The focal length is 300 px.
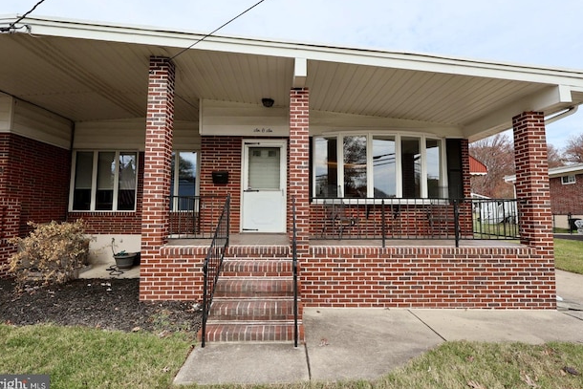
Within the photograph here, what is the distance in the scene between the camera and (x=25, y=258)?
19.5 ft

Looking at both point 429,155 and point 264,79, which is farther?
point 429,155

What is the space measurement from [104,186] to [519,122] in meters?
8.85

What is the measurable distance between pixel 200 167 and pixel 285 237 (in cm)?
273

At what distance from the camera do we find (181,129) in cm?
727

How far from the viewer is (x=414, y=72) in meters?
4.49

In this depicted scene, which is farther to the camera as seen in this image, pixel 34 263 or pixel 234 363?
pixel 34 263

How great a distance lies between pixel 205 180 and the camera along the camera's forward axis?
6259mm

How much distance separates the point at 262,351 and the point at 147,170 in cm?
291

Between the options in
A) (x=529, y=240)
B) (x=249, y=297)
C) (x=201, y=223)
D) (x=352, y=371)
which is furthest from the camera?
(x=201, y=223)

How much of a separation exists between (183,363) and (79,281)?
3999mm

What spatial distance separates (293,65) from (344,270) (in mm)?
3129

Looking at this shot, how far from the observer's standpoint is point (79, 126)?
7.38 m

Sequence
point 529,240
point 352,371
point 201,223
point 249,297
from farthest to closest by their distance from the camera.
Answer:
point 201,223 > point 529,240 > point 249,297 > point 352,371

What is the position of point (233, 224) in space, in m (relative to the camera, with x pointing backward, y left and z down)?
(-6.25, 1.21, 0.62)

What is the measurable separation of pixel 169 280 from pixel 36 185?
466 cm

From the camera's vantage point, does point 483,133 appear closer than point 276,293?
No

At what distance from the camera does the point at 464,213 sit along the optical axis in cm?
675

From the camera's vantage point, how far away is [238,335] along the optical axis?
3.22 metres

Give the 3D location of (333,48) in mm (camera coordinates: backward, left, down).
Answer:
(-4175, -583, -2056)

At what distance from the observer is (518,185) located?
197 inches

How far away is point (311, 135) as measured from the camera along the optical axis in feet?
21.2

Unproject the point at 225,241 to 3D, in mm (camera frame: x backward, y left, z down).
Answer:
(-4786, 1068, 750)
